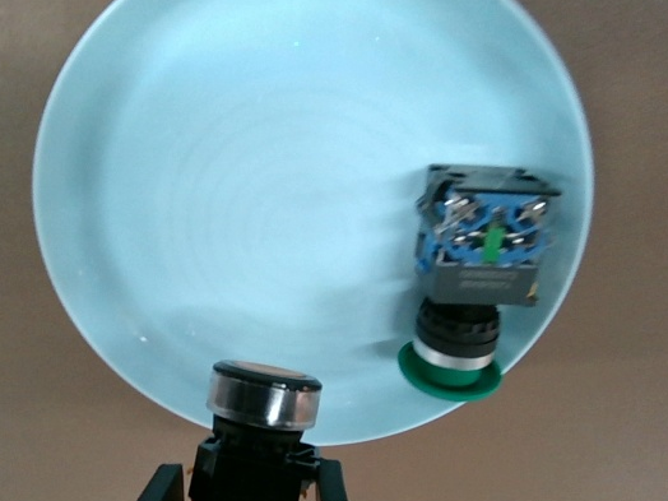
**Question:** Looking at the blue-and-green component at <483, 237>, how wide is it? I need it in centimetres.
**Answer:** Somewhere near 3.9 cm.

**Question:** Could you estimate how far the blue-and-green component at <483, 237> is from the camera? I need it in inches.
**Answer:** Around 6.0 in.

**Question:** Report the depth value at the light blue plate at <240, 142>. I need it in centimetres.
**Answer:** Estimated at 16.3 cm.

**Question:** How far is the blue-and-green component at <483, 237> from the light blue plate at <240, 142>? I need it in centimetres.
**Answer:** They're about 8.3 cm apart.

